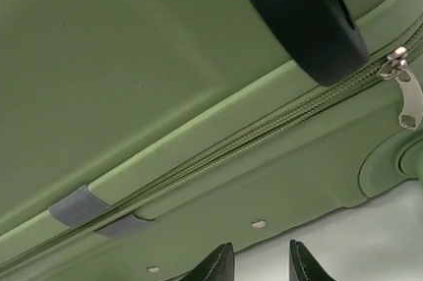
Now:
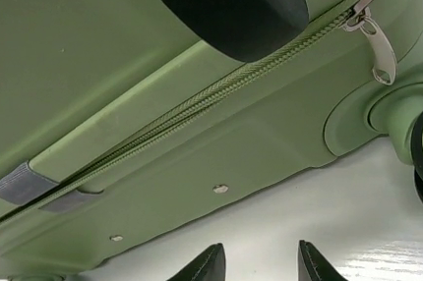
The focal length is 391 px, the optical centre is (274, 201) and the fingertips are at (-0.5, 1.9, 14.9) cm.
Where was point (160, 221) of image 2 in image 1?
[196, 254]
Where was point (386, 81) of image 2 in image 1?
[411, 126]
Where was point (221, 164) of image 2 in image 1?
[262, 200]
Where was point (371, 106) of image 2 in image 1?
[402, 152]
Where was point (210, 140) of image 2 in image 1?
[254, 177]
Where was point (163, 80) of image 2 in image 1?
[219, 114]
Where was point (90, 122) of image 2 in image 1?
[149, 149]
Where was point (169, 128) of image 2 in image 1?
[222, 156]
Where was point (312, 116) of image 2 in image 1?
[349, 158]
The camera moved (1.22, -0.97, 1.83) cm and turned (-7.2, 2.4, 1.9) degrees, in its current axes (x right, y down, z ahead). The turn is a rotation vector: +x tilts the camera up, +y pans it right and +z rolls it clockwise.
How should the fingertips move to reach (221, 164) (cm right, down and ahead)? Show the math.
In image 1: (262, 200)
Lens distortion: small
Without the rotation = (262, 200) rotated by (7.2, -2.4, -1.9) degrees = (245, 151)
Parallax in x = 245 - 221 = 24 px
Pixels from centre = 245 - 274 = -29 px
Depth = (focal length * move right - pixels from centre * move ahead) / parallax = (391 * 1.22 - (-29) * 1.83) / 24 = (477.02 - (-53.07)) / 24 = 530.09 / 24 = 22.1 cm
Right of the camera = (x - centre x) * depth / focal length = (221 - 274) * 22.1 / 391 = -3.0 cm
Down from the camera = (y - centre y) * depth / focal length = (164 - 201) * 22.1 / 391 = -2.1 cm
From the fingertips = (right, down, depth) - fingertips = (-3.0, -2.1, 22.1) - (-0.5, 1.9, 14.9) = (-2.5, -4.0, 7.2) cm
Would the fingertips close on that exact spot? no
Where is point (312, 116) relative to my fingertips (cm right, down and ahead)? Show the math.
In image 1: (349, 158)
Lens distortion: small
Without the rotation = (349, 158) rotated by (7.2, -2.4, -1.9) degrees = (331, 106)
Parallax in x = 331 - 312 = 19 px
Pixels from centre = 331 - 274 = 57 px
Depth = (focal length * move right - pixels from centre * move ahead) / parallax = (391 * 1.22 - 57 * 1.83) / 19 = (477.02 - 104.31) / 19 = 372.71 / 19 = 19.6 cm
Right of the camera = (x - centre x) * depth / focal length = (312 - 274) * 19.6 / 391 = 1.9 cm
Down from the camera = (y - centre y) * depth / focal length = (116 - 201) * 19.6 / 391 = -4.3 cm
From the fingertips = (right, down, depth) - fingertips = (1.9, -4.3, 19.6) - (-0.5, 1.9, 14.9) = (2.4, -6.2, 4.7) cm
Would the fingertips close on that exact spot? no
